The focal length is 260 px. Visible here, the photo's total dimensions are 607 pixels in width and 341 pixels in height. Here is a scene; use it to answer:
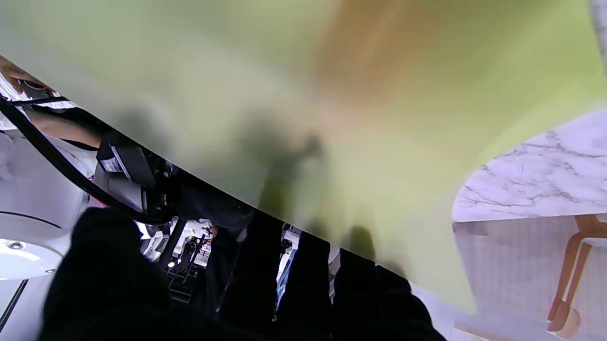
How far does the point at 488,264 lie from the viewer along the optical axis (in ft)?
1.553

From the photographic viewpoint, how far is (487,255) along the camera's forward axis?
47.8 cm

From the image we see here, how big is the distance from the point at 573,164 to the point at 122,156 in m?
0.384

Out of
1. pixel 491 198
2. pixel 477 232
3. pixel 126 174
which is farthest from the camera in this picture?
pixel 477 232

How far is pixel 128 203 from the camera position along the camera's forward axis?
0.180m

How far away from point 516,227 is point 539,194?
0.616 feet

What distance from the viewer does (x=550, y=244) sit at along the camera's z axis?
1.344ft

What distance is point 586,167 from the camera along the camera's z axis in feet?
0.783

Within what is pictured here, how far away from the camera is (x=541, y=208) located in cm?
33.4

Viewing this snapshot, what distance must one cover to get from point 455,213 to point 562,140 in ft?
0.815

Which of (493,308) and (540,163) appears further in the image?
(493,308)

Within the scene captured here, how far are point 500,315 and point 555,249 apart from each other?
0.459 ft

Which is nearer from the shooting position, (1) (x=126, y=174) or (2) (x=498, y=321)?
(1) (x=126, y=174)

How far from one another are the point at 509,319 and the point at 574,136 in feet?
1.192

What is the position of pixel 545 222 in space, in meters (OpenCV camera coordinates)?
(0.411, 0.069, 0.424)

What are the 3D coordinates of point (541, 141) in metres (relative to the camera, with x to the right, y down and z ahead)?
(0.218, -0.035, 0.228)

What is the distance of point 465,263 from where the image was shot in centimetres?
50.3

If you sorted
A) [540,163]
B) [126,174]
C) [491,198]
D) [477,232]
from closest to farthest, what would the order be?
1. [126,174]
2. [540,163]
3. [491,198]
4. [477,232]

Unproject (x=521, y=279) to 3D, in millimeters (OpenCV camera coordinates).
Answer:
(374, 164, 428)

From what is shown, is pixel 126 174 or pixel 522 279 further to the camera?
pixel 522 279

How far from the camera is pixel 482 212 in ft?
1.331

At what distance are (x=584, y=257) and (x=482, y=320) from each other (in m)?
0.184

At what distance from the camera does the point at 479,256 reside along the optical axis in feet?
1.598
